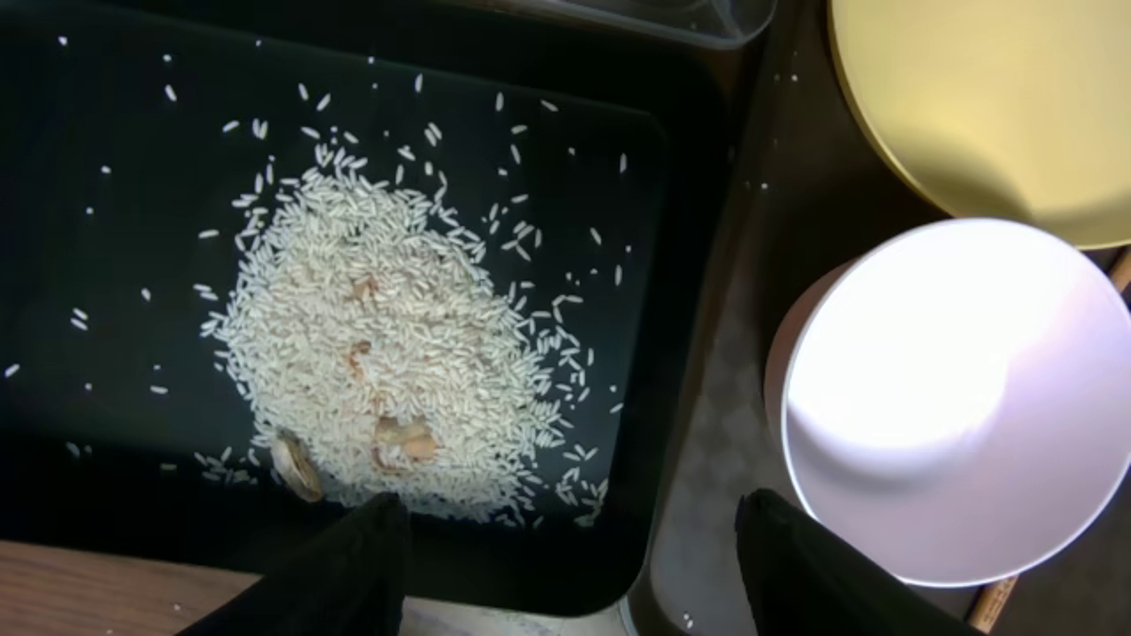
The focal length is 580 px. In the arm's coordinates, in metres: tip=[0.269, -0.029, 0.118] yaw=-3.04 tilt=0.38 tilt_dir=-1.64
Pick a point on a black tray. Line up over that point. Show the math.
Black tray: pixel (92, 115)
Going straight down, the gripper lands at: (545, 382)
Gap right in the picture ≈ -0.163 m
Gap up in the picture ≈ 0.096 m
Picture right, in the arm's axes = (cos(yaw), sin(yaw)) = (cos(-3.04), sin(-3.04)) = (-0.995, -0.101)
Picture up, in the arm's axes = (-sin(yaw), cos(yaw)) = (0.101, -0.995)
Move = gap right · picture right + gap up · picture up = -0.163 · (-0.995, -0.101) + 0.096 · (0.101, -0.995) = (0.172, -0.079) m
Goal = tip + move = (0.269, -0.029) + (0.172, -0.079) = (0.441, -0.108) m
Distance to move = √(0.172² + (-0.079)²) = 0.189 m
Already lined up (within 0.02 m)? 0.189 ≥ 0.02, so no
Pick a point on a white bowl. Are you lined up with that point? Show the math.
White bowl: pixel (951, 391)
Going straight down, the gripper lands at: (545, 382)
Gap right in the picture ≈ 0.161 m
Gap up in the picture ≈ -0.003 m
Picture right, in the arm's axes = (cos(yaw), sin(yaw)) = (cos(-3.04), sin(-3.04)) = (-0.995, -0.101)
Picture up, in the arm's axes = (-sin(yaw), cos(yaw)) = (0.101, -0.995)
Move = gap right · picture right + gap up · picture up = 0.161 · (-0.995, -0.101) + (-0.003) · (0.101, -0.995) = (-0.160, -0.013) m
Goal = tip + move = (0.269, -0.029) + (-0.160, -0.013) = (0.109, -0.042) m
Distance to move = √((-0.160)² + (-0.013)²) = 0.161 m
Lined up (within 0.02 m)? 0.161 ≥ 0.02, so no
